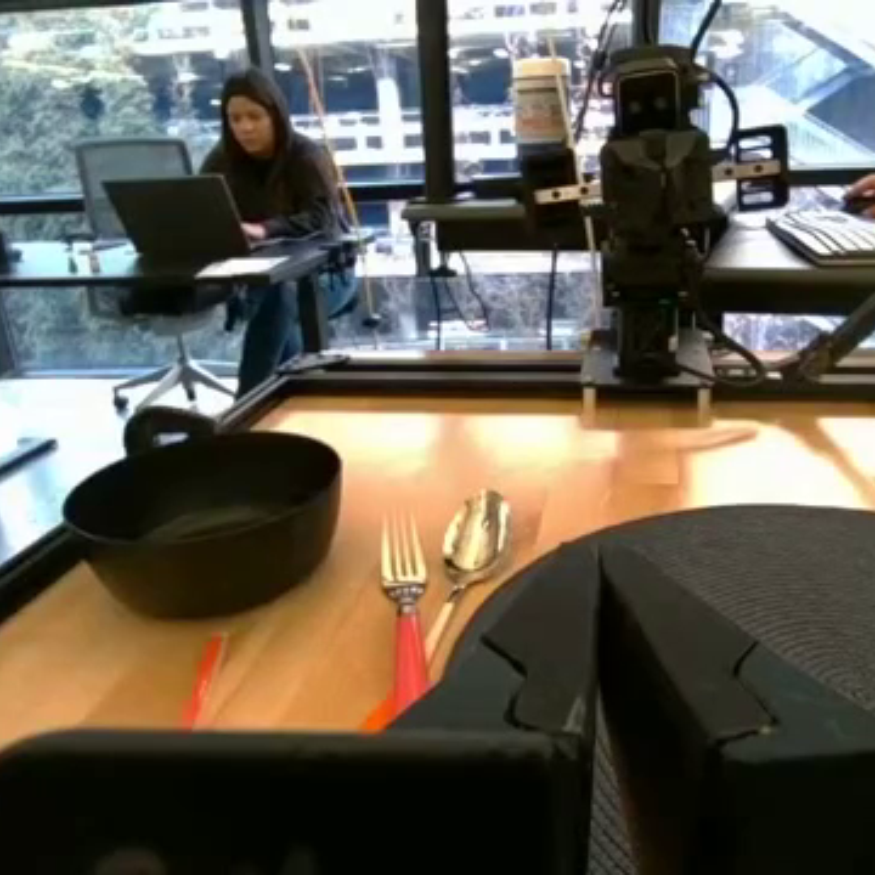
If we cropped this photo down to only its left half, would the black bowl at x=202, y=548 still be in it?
Yes.

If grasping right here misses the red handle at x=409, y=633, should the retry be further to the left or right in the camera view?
Left.

